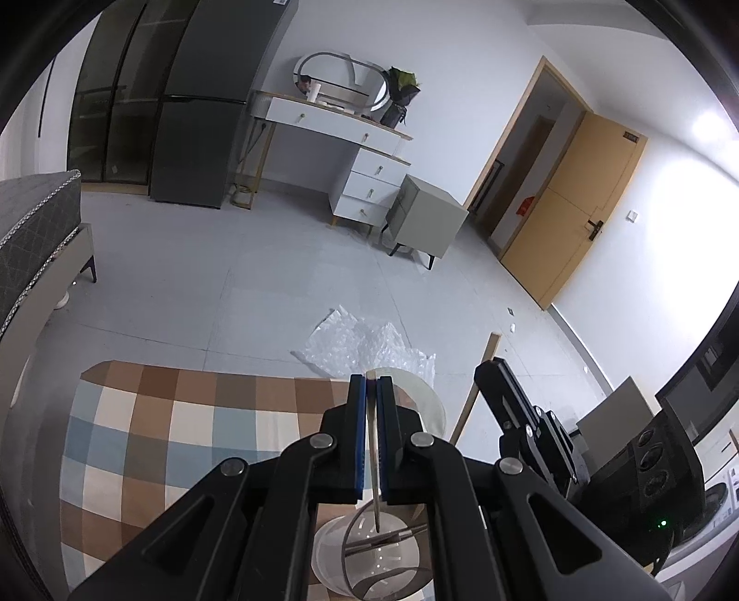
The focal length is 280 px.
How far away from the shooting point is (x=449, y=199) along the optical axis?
1.64 m

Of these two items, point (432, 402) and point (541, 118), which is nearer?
point (432, 402)

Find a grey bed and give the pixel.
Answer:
(38, 230)

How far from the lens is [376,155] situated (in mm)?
1472

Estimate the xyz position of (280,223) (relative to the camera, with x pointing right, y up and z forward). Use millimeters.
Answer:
(-518, 542, 1563)

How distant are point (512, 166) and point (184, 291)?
420.6cm

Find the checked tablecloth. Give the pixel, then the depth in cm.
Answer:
(151, 443), 26.4 cm

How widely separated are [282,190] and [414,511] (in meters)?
2.12

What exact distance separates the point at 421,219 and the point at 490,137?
3.804 feet

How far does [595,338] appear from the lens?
1.96m

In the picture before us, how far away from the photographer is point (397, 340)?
1.12m

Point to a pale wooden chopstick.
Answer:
[373,467]

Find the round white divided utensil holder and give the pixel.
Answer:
[370,559]

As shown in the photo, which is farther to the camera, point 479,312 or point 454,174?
point 454,174

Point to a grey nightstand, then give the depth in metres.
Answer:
(425,221), 1.625 metres

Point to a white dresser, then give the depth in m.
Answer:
(369, 188), 1.617 m

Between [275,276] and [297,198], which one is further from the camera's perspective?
[297,198]

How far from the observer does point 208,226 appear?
1.26 meters

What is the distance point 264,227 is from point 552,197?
263.3cm

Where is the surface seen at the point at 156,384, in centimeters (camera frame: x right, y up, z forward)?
(-31.0, -10.0, 32.4)

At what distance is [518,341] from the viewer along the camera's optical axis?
1.66 m

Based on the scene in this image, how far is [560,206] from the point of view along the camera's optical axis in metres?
2.17

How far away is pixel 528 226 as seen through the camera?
2.53m
